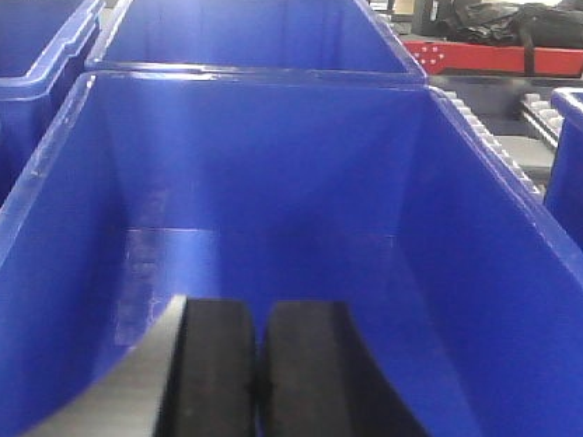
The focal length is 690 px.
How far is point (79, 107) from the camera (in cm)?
57.8
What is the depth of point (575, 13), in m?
2.735
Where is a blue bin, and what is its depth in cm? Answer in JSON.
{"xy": [224, 25], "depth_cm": 109.6}
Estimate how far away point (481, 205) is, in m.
0.521
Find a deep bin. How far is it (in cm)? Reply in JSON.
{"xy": [262, 192], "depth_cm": 69.9}
